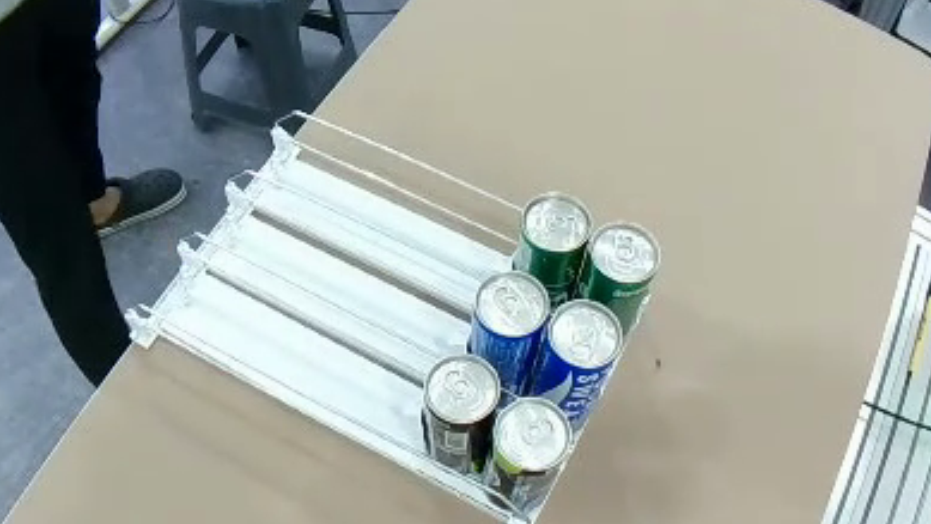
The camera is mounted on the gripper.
Query: For horizontal centring in the photo, must the green can at column 623, row 262 travel left or right?
Result: left
Query: With the green can at column 623, row 262 as reference, answer right or left: where is the rack at column 331, row 285 in the image?
Result: left
Query: For the green can at column 623, row 262 to reach the dark can at column 463, row 381, which vertical direction in the image does it need to move?
Result: down
Query: Pretend the robot grabs the dark can at column 463, row 381 and brings it to the green can at column 623, row 262. Does the gripper carry it left or right in the frame?
Result: right
